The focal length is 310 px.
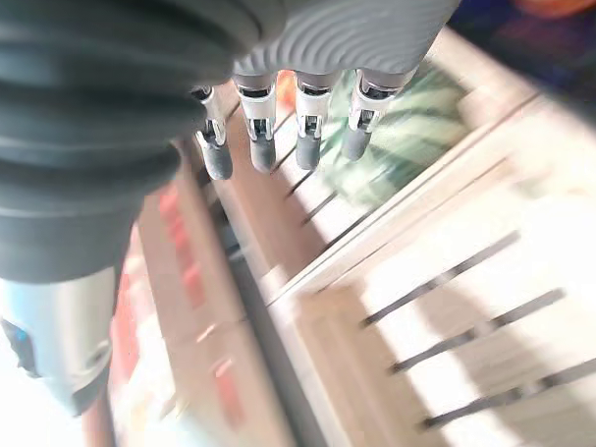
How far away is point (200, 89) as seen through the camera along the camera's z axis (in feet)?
0.23

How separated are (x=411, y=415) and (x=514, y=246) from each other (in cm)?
28.2

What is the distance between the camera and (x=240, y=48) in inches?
2.49

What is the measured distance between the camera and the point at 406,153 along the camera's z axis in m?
0.40

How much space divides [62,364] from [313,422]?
435 mm

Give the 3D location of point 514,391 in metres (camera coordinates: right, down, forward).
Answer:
(0.285, 0.221, 0.406)

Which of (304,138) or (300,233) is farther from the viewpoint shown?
(300,233)

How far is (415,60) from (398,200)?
0.28 metres

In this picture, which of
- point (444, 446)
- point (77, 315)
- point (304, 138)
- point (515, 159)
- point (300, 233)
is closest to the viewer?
point (77, 315)

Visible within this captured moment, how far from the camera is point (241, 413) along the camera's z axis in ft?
1.25

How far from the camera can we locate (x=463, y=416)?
0.44 m

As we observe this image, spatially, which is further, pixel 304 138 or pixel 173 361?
pixel 173 361

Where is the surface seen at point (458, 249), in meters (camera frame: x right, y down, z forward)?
(0.232, 0.038, 0.460)

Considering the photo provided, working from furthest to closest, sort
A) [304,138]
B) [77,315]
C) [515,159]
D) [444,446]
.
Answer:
[444,446] → [515,159] → [304,138] → [77,315]

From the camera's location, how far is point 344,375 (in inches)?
17.35

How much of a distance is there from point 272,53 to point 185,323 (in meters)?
0.42

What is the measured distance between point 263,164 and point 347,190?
0.996 feet

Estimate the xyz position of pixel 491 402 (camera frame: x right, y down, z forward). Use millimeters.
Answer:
(264, 245, 420)

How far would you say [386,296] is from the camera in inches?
20.61

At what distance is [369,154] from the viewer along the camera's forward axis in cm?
42.9

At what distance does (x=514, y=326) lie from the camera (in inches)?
16.29

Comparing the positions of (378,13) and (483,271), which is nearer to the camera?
(378,13)

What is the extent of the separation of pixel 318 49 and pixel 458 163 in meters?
0.31
